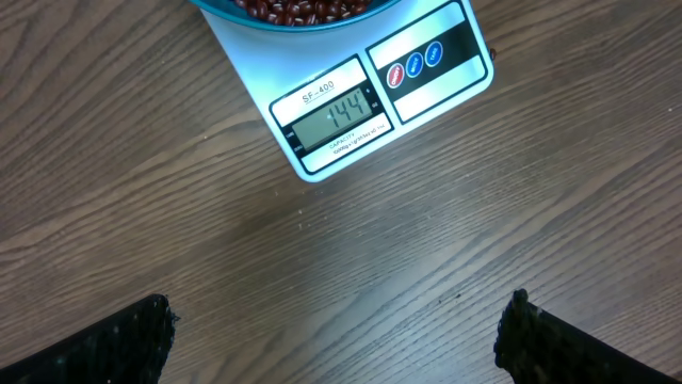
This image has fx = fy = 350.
Estimate the vertical offset, in the end effector's frame, from the end-effector axis to the white scale located at (426, 96). Not visible? Then just say 'none'.
Answer:
Up: 2.8 centimeters
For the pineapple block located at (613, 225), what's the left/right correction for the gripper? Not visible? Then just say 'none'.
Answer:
none
